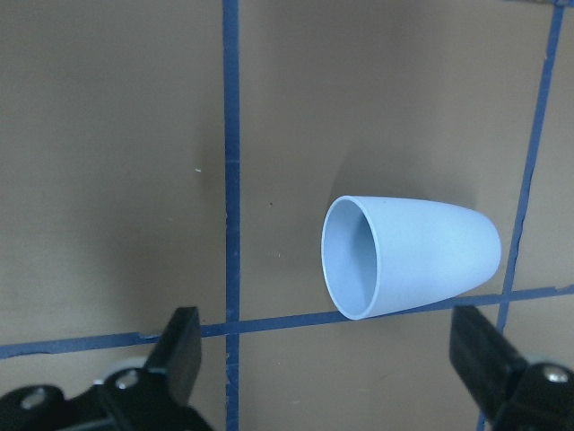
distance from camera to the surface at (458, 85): 11.9 in
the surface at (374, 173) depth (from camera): 12.0 in
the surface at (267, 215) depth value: 11.5 in
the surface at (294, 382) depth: 13.1 in
